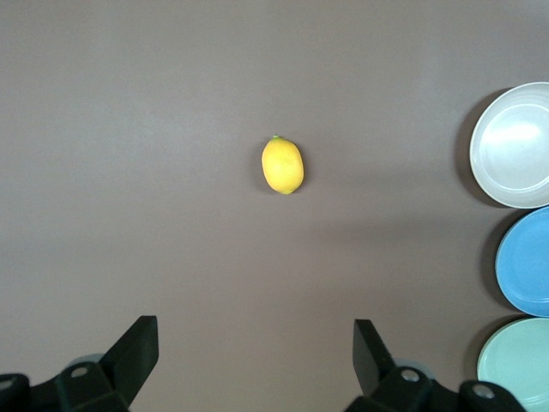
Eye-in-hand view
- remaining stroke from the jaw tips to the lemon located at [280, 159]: 0.34 meters
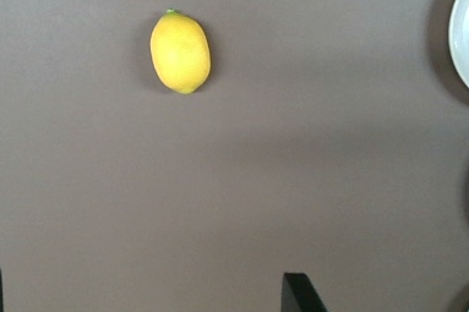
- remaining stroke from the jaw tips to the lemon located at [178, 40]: 0.34 meters
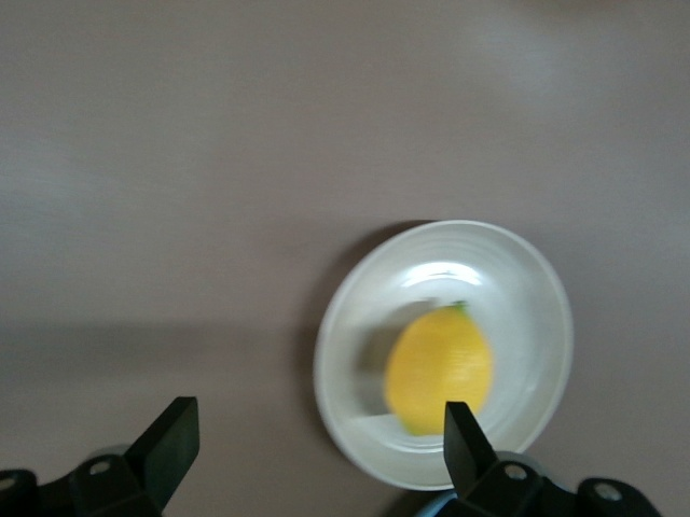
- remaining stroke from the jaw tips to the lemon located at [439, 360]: 0.09 meters
